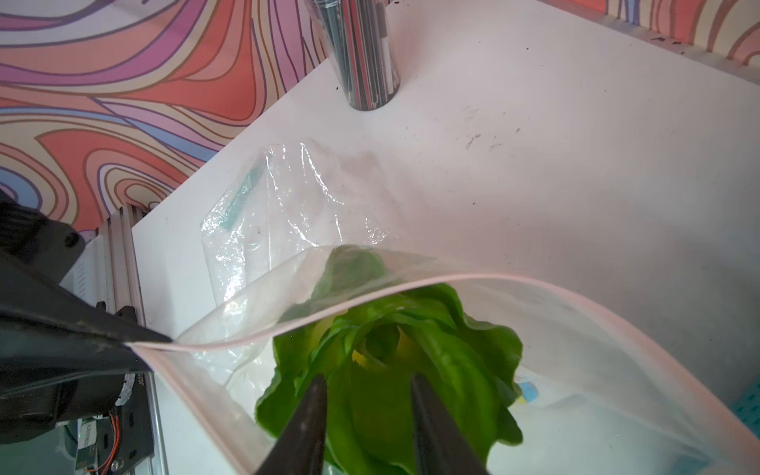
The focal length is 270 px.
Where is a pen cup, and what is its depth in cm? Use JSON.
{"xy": [352, 22], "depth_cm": 29.8}
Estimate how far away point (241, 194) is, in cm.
41.1
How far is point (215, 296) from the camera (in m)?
0.359
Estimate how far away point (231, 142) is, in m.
0.466
